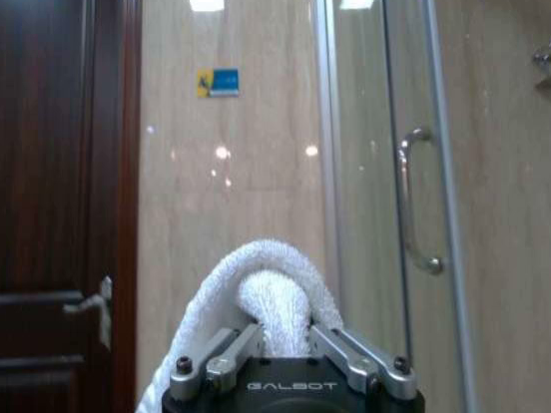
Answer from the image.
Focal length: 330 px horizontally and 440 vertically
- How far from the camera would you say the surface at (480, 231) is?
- Approximately 96.0 cm.
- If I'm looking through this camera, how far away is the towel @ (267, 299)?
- Around 18.0 cm.
